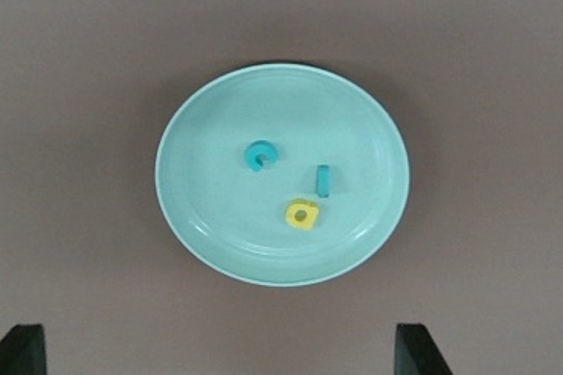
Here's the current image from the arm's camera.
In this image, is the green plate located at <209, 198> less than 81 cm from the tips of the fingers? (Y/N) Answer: Y.
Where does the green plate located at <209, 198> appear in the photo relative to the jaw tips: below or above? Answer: Above.
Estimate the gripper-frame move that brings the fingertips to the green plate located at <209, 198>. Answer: 3.2 cm to the left; 3.8 cm down; 32.6 cm forward.
